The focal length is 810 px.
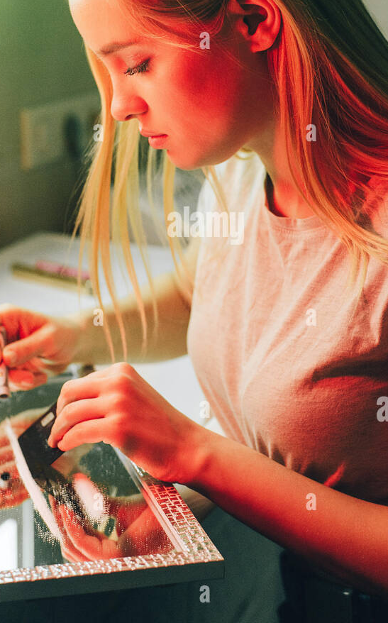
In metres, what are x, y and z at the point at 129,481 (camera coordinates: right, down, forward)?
(-0.05, 0.13, 0.63)

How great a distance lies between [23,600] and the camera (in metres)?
0.52

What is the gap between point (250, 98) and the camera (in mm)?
654

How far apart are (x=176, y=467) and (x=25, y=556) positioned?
0.13 metres

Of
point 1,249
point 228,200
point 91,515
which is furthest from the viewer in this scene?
point 1,249

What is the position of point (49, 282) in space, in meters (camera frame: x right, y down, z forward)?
(-0.19, -0.04, 1.08)

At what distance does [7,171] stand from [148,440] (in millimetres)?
678

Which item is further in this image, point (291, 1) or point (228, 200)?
point (228, 200)

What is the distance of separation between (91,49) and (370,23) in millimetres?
227

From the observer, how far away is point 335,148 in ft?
2.11

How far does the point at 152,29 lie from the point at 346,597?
46cm

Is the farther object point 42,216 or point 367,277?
point 42,216

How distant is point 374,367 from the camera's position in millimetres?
625

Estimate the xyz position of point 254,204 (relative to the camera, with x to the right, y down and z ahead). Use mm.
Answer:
(58, -104, 772)

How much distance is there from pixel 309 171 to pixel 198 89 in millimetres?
111

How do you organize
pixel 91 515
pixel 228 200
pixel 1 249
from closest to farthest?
pixel 91 515 < pixel 228 200 < pixel 1 249

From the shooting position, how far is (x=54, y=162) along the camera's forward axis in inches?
49.0

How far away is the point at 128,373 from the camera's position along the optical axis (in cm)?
62

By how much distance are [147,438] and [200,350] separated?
191 mm

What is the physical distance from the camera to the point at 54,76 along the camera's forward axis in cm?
118

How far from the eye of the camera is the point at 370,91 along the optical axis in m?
0.63

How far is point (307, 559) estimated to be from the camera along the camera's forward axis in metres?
0.64

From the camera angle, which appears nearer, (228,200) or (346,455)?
(346,455)
